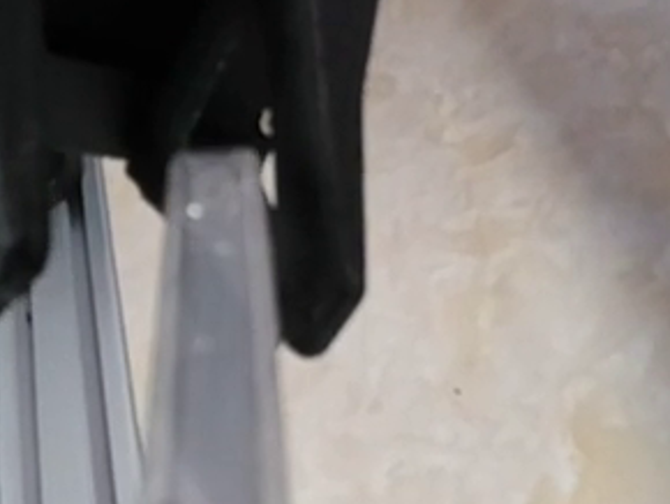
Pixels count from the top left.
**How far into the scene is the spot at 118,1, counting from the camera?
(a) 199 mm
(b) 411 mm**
a

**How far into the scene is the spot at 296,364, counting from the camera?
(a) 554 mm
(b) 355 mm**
b

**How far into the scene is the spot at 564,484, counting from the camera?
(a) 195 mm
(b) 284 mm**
b

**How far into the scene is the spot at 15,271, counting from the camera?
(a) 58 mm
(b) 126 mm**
b

